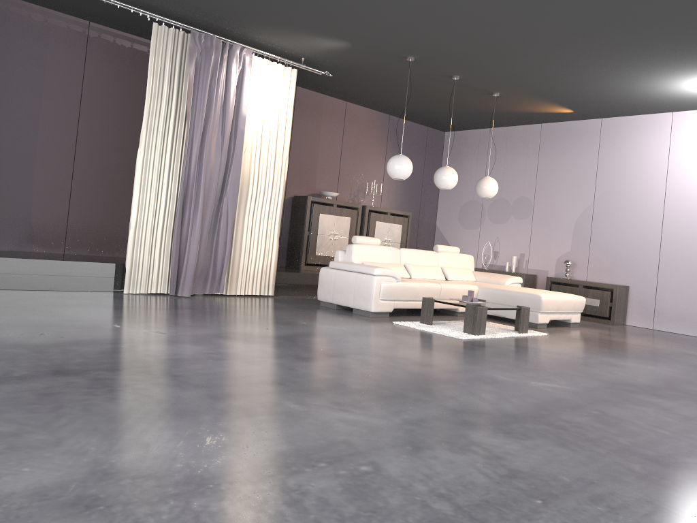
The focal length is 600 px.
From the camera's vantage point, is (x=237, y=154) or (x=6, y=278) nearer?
(x=6, y=278)

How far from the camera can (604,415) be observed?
10.3 feet

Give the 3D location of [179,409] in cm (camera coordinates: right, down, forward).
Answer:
(-70, 74, 251)

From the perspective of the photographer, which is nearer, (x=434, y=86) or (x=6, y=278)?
(x=6, y=278)

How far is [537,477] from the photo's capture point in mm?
2151

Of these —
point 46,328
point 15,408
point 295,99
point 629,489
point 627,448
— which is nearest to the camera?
point 629,489

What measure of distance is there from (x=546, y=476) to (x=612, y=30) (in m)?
4.81

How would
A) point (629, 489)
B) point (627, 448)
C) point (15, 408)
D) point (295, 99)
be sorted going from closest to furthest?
point (629, 489)
point (15, 408)
point (627, 448)
point (295, 99)

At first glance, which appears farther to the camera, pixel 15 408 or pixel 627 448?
pixel 627 448

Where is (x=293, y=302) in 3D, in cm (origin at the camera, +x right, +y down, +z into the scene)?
(-65, 83, 703)

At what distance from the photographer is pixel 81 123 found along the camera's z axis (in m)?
6.97

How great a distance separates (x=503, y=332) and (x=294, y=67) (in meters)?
4.37

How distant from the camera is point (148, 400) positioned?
8.50 ft

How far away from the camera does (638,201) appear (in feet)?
28.0

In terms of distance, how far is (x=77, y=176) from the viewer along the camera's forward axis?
6.97m

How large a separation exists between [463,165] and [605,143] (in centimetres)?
260

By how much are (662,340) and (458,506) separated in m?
6.22

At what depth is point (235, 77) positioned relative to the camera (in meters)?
6.78

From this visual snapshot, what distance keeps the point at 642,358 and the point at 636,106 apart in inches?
165

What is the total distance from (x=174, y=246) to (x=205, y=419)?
14.1 ft

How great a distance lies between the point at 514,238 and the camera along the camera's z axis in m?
9.98

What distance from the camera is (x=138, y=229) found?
6308mm

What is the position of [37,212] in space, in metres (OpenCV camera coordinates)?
(-3.46, -0.21, 6.71)
